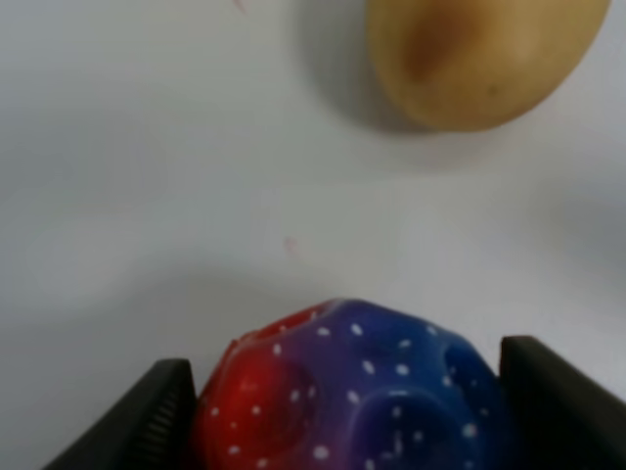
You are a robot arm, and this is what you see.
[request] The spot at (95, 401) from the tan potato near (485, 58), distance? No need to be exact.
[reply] 13 cm
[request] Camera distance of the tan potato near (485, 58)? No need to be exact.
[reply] 14 cm
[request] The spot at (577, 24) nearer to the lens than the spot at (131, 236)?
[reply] Yes
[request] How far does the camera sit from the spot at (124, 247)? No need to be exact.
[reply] 17 cm
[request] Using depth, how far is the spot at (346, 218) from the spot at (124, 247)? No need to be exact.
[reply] 6 cm
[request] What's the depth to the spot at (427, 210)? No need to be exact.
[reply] 17 cm
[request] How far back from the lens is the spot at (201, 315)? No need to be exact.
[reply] 16 cm
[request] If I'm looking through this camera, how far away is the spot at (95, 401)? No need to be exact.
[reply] 16 cm
